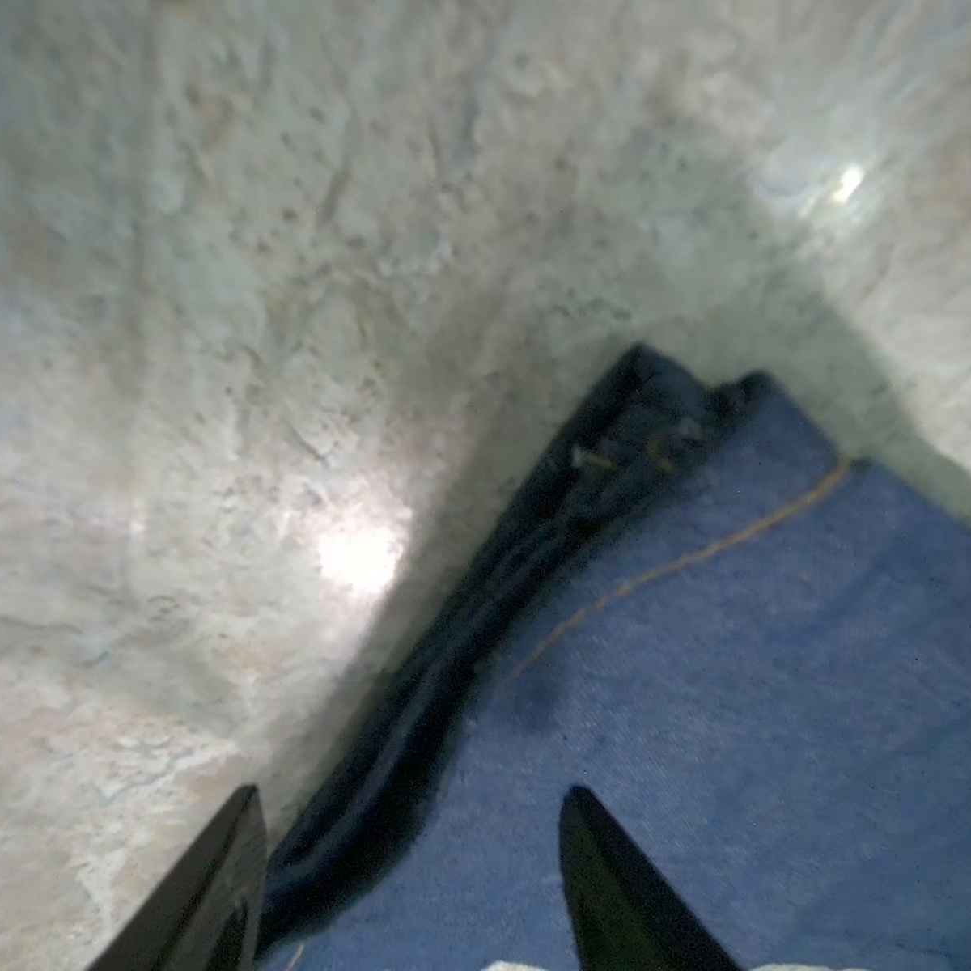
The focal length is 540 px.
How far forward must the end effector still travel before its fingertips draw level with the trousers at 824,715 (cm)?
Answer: 1.8 cm
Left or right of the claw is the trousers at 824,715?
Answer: Right
